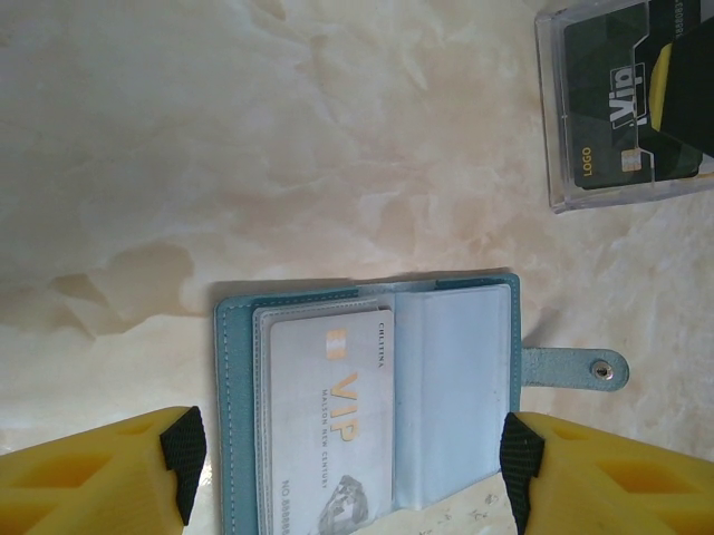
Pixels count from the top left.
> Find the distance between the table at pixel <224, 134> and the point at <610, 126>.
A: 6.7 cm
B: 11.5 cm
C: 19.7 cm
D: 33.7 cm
C
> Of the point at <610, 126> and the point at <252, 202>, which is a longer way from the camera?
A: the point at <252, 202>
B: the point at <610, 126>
B
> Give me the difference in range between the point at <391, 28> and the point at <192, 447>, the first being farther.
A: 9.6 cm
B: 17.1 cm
A
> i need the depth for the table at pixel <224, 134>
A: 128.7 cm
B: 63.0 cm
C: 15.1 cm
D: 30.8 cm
C
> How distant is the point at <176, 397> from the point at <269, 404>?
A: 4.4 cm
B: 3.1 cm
B
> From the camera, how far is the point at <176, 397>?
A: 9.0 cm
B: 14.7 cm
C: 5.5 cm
B
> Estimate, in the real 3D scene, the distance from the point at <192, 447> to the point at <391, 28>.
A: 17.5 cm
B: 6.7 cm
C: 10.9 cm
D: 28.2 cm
A
